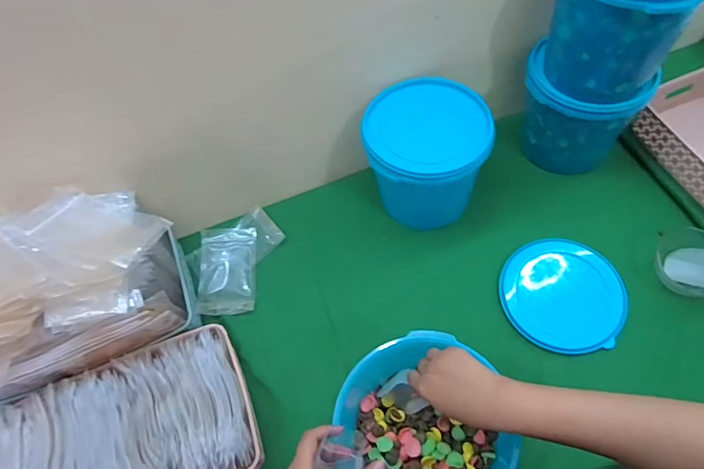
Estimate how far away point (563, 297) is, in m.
0.73
